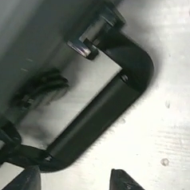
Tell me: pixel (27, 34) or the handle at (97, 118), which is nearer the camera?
Pixel (27, 34) is closer to the camera.
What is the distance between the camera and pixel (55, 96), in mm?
Somewhere near 268 mm.
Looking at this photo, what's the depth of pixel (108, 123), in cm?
Pixel (108, 123) sits about 27 cm away.
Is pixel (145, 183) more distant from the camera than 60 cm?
no
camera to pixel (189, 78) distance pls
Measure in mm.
Approximately 260 mm.
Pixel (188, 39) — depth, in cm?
Pixel (188, 39) sits about 26 cm away.
